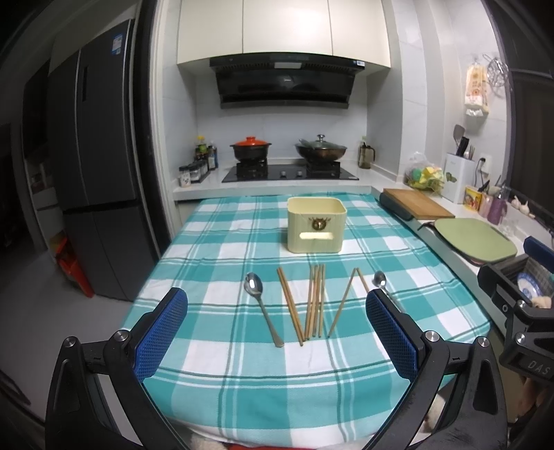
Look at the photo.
Operator: How much distance separates the camera from the cream box @ (316, 227) in cm? Roughly is fine. Spell it out.
Robot: fifty-six centimetres
Operator: Quick one: the table @ (215, 398) nearer the lens than the spoon @ (253, 285)?
Robot: yes
Operator: Estimate how far from the lens point (193, 147) is. Report lengths in cm. Roughly is fine. Spell it out.
Robot: one hundred twenty-eight centimetres
Operator: By what amount is point (328, 80) deeper than point (313, 219) in cm? Roughly is fine. Spell it out.
Robot: fifty-four centimetres
Operator: Point (238, 74) vs point (280, 110): is the first one farther from the camera?
Robot: no
Operator: Which is further off, point (339, 333) or point (135, 125)?
Robot: point (135, 125)
